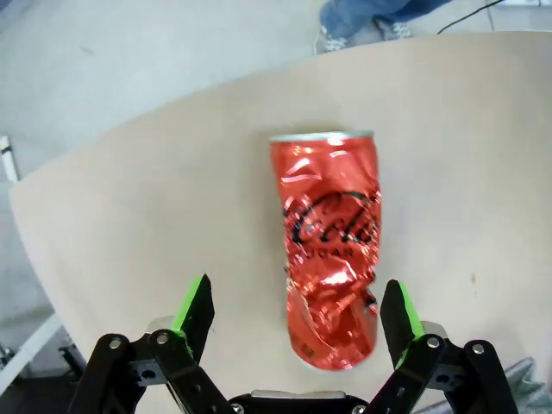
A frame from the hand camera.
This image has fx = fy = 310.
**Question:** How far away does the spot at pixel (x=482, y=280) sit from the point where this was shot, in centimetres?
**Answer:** about 19.7 cm

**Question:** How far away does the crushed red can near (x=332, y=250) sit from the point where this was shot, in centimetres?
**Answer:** about 14.2 cm

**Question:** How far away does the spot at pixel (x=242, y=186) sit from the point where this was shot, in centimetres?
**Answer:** about 17.9 cm

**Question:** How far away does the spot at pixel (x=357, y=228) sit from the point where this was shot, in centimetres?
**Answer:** about 14.0 cm

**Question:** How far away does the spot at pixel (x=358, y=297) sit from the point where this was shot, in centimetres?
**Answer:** about 15.1 cm

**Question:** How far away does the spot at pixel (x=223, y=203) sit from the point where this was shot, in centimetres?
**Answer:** about 18.2 cm

